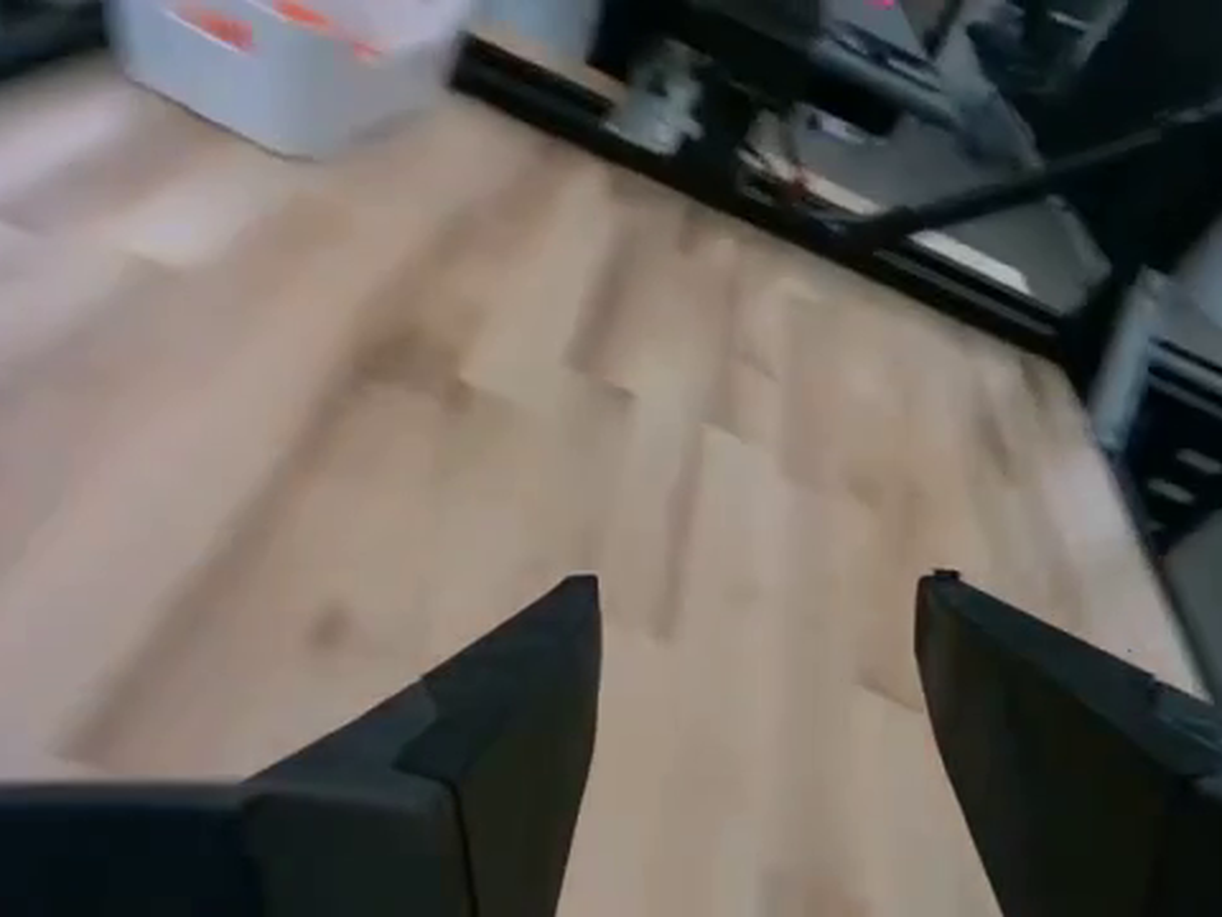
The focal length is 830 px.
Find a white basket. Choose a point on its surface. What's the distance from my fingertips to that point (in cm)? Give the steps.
Where the fingertips would meet: pixel (763, 611), depth: about 11.0 cm
White basket: pixel (304, 87), depth: about 45.2 cm
Forward = object depth - fingertip depth = 45.2 - 11.0 = 34.2 cm
Right of the fingertips: about -22.1 cm
Down from the fingertips: about -22.8 cm
Total distance = sqrt(forward^2 + right^2 + down^2) = sqrt(34.2^2 + (-22.1)^2 + (-22.8)^2) = 46.7 cm
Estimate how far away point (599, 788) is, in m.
0.289
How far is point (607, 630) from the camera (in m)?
0.337
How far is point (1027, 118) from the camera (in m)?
4.840
